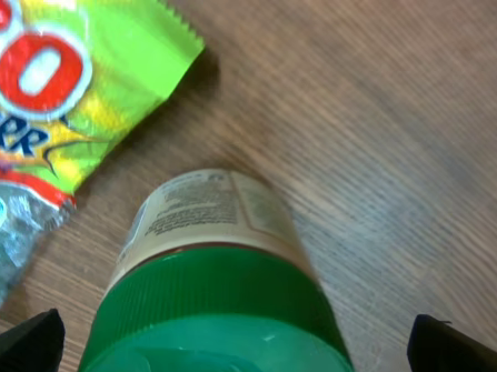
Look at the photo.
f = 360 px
**Question:** If the robot visits the packet at [25, 79] first and then the green lid at [212, 281], which way does it travel between them, left or right?
A. right
B. left
**Answer:** A.

**Question:** If the photo were rotated 90 degrees clockwise, which would be further left: the green lid at [212, 281] or the packet at [25, 79]?
A. the green lid
B. the packet
**Answer:** A.

**Question:** Which side of the green lid at [212, 281] is the midpoint between the packet at [25, 79] and the green lid at [212, 281], left or right?
A. left
B. right
**Answer:** A.

